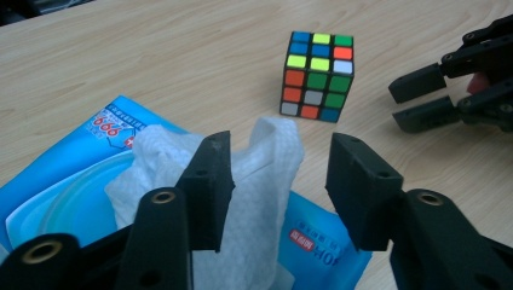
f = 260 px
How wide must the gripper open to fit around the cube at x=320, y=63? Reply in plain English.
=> Something like 2.1 in.
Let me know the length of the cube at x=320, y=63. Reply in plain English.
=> About 3.0 in, I think.
